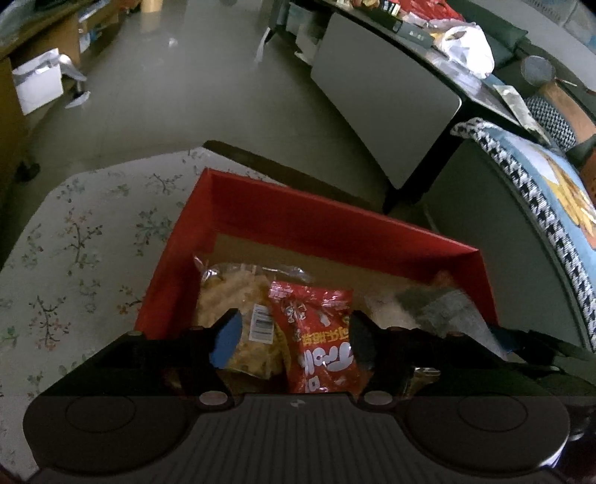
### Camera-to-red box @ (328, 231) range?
25.3 centimetres

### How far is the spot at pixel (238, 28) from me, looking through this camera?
131.9 centimetres

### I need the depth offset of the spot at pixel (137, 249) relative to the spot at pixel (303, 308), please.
3.7 centimetres

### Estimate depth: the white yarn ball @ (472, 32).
I can't tell, because I don't see any white yarn ball.

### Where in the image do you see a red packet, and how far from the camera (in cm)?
(320, 343), 18.6 centimetres

